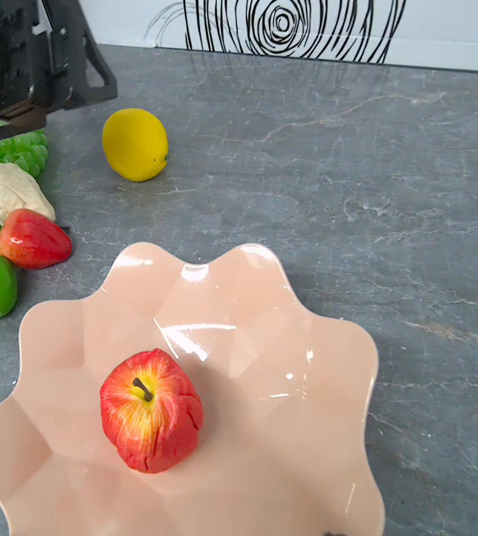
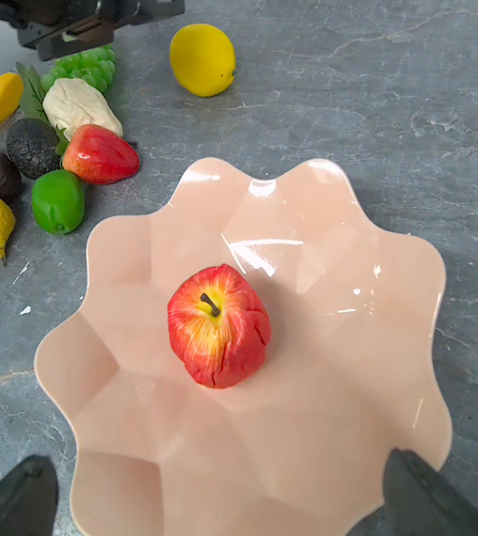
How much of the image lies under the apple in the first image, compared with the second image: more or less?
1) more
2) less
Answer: 2
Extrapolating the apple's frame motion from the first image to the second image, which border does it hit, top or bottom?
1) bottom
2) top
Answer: 2
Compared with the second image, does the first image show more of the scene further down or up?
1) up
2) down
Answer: 1
